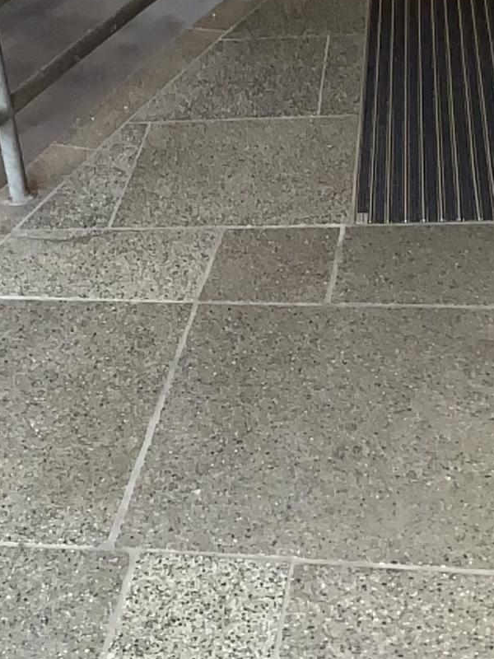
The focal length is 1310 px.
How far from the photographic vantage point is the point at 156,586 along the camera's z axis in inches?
76.9

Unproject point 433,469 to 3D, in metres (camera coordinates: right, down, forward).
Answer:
(0.30, 0.22, 2.12)

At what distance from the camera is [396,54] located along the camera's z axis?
11.4ft

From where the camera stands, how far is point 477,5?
12.3 ft

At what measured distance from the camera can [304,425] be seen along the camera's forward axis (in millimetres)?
2236

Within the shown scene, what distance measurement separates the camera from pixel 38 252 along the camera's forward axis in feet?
9.24

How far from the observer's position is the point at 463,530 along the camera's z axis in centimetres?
199

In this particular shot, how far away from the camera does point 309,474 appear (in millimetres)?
2131

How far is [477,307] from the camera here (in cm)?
247

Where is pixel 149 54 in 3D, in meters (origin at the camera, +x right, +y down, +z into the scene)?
(-0.27, -0.77, 3.62)

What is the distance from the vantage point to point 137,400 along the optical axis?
2340 millimetres

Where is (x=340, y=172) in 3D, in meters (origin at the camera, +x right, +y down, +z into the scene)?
(0.21, -0.36, 2.97)
